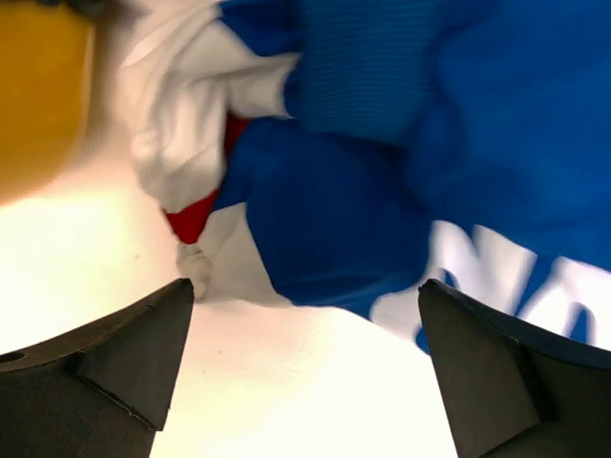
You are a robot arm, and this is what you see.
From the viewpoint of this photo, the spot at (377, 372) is 9.0 inches away.
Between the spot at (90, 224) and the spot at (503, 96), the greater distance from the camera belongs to the spot at (90, 224).
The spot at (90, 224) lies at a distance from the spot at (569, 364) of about 8.7 inches.
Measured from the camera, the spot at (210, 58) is 4.4 inches away.
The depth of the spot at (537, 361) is 2.9 inches.
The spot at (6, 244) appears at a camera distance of 8.5 inches.
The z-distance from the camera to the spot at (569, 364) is 2.6 inches.
